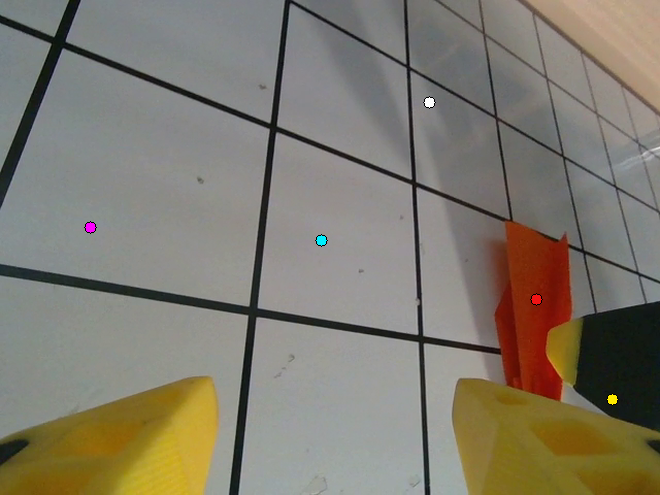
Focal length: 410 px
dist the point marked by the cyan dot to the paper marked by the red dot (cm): 16.8
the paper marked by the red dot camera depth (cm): 28.1
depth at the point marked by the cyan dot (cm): 21.2
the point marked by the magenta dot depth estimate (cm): 15.6
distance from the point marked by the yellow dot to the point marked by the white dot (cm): 22.1
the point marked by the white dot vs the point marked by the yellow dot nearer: point marked by the yellow dot
